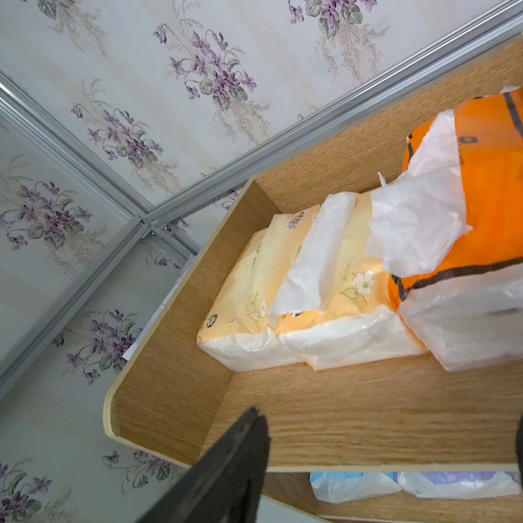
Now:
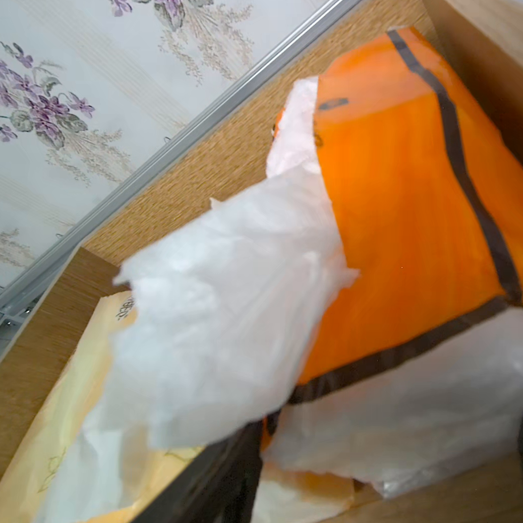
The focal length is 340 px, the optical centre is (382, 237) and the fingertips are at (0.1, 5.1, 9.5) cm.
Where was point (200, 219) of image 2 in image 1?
[401, 182]
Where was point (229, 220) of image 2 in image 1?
[417, 186]
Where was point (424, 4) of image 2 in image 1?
out of view
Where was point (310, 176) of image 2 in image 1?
[454, 176]
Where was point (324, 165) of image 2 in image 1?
[463, 172]
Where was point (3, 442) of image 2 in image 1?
[213, 284]
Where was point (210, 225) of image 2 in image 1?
[408, 187]
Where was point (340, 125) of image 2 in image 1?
[473, 154]
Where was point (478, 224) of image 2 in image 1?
out of view
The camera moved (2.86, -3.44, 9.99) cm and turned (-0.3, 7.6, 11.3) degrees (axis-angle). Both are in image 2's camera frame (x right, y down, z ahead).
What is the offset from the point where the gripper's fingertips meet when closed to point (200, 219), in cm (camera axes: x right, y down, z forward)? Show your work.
In image 1: (401, 182)
Lens distortion: small
Without the rotation = (401, 182) rotated by (0.3, -7.6, -11.3) degrees = (345, 182)
Parallax in x = 345 - 200 = 145 px
Pixels from centre = 345 - 382 = -37 px
Depth = (focal length * move right - pixels from centre * move ahead) / parallax = (340 * 2.86 - (-37) * 9.99) / 145 = (972.4 - (-369.63)) / 145 = 1342.03 / 145 = 9.3 cm
Right of the camera = (x - centre x) * depth / focal length = (200 - 382) * 9.3 / 340 = -5.0 cm
Down from the camera = (y - centre y) * depth / focal length = (219 - 237) * 9.3 / 340 = -0.5 cm
Offset = (right, down, depth) - fingertips = (-5.0, -0.5, 9.3) - (0.1, 5.1, 9.5) = (-5.1, -5.6, -0.2) cm
Between the fingers? no
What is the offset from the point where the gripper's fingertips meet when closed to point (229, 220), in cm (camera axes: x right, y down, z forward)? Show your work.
In image 1: (417, 186)
Lens distortion: small
Without the rotation = (417, 186) rotated by (0.3, -7.6, -11.3) degrees = (361, 183)
Parallax in x = 361 - 229 = 132 px
Pixels from centre = 361 - 382 = -21 px
Depth = (focal length * move right - pixels from centre * move ahead) / parallax = (340 * 2.86 - (-21) * 9.99) / 132 = (972.4 - (-209.79)) / 132 = 1182.19 / 132 = 9.0 cm
Right of the camera = (x - centre x) * depth / focal length = (229 - 382) * 9.0 / 340 = -4.0 cm
Down from the camera = (y - centre y) * depth / focal length = (220 - 237) * 9.0 / 340 = -0.5 cm
Offset = (right, down, depth) - fingertips = (-4.0, -0.5, 9.0) - (0.1, 5.1, 9.5) = (-4.1, -5.6, -0.5) cm
Between the fingers? no
